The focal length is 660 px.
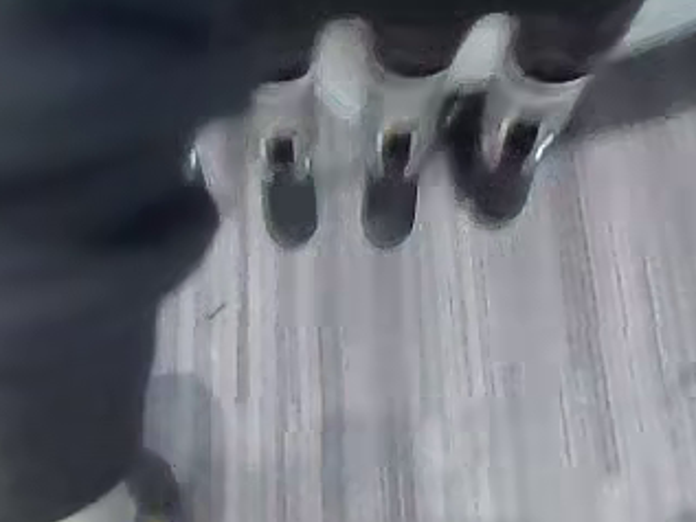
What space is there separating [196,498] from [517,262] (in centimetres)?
44.1

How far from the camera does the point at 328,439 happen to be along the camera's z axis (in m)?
0.698

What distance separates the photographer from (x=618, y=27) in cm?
9.8

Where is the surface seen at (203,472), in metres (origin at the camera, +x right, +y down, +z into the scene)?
(-0.169, 0.245, 0.737)

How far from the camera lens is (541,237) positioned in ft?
2.262

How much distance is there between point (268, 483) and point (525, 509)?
10.91 inches

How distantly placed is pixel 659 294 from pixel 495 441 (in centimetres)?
20.2

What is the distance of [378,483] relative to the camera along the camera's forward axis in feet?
2.158

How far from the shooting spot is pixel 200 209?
6.2cm

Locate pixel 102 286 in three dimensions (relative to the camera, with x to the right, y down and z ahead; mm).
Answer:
(-20, 2, 54)

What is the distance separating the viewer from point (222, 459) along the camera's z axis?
735 millimetres

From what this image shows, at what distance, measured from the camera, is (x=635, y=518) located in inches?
21.77

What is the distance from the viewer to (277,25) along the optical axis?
0.072 metres

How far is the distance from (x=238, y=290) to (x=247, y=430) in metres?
0.177

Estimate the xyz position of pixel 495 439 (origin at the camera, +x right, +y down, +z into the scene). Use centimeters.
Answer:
(14.5, 17.5, 63.4)

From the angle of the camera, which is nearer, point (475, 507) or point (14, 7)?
point (14, 7)

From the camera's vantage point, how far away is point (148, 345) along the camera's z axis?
64mm

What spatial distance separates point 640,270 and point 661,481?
196mm

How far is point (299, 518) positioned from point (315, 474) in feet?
0.163

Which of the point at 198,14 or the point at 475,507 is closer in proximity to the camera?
the point at 198,14
